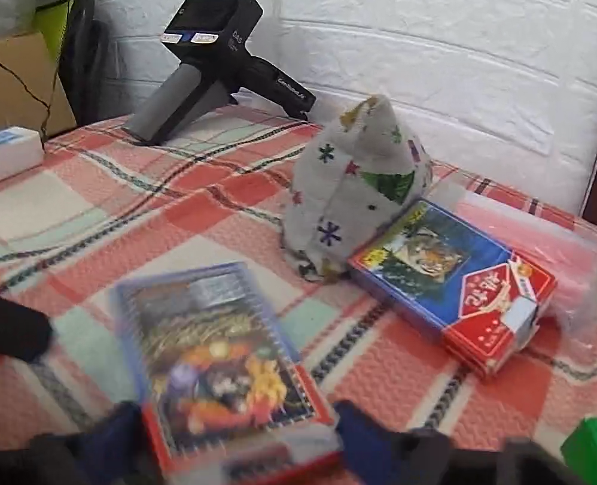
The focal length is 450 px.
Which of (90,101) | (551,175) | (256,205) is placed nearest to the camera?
(256,205)

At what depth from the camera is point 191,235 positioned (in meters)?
0.247

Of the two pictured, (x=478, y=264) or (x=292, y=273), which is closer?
(x=478, y=264)

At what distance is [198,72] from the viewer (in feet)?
1.330

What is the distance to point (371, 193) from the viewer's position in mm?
202

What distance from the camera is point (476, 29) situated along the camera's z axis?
0.367 m

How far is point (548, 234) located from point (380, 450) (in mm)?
191

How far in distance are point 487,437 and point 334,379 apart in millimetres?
66

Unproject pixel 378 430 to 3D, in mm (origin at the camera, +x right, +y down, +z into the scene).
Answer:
(21, 45, 102)

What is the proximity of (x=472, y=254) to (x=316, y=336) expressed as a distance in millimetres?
84

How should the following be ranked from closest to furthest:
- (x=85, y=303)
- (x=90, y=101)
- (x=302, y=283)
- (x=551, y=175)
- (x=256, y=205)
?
(x=85, y=303)
(x=302, y=283)
(x=256, y=205)
(x=551, y=175)
(x=90, y=101)

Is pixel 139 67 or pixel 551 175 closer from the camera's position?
pixel 551 175

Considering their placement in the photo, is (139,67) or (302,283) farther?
(139,67)

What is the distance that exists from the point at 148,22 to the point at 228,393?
62.3 cm

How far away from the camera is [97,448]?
3.30 inches

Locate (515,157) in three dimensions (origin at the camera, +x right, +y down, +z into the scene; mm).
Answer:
(212, -88, 393)

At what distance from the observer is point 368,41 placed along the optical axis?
17.09 inches

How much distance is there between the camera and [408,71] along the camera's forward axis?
1.394 feet

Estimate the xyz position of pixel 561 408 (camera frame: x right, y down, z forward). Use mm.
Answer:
(116, 65, 158)

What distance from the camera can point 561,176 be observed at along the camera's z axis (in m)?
0.370

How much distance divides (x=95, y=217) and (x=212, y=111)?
0.242m

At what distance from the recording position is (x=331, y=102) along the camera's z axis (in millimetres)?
488

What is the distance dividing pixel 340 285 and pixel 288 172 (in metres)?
0.133
